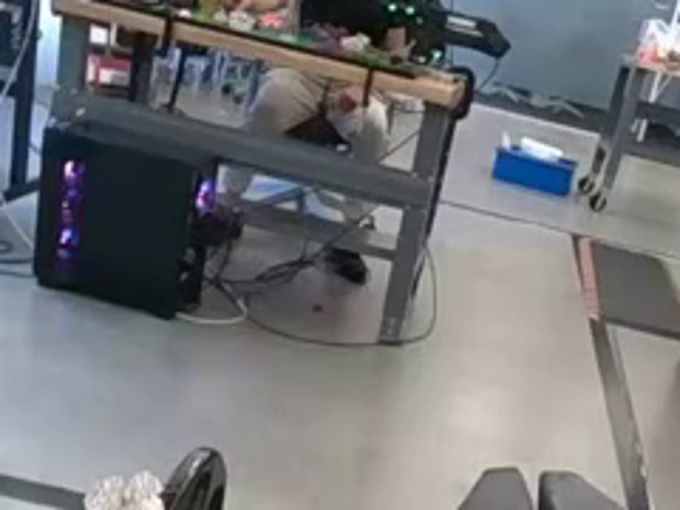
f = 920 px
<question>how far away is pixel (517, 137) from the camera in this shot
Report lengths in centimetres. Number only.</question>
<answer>545</answer>
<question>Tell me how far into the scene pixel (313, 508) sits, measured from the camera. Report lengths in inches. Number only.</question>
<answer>82</answer>
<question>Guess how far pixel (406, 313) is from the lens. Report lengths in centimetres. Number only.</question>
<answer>326</answer>
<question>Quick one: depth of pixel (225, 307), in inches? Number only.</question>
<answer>125</answer>
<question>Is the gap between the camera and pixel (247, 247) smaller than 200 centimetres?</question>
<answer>No.</answer>
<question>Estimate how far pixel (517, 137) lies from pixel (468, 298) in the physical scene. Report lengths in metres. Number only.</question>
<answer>1.98</answer>
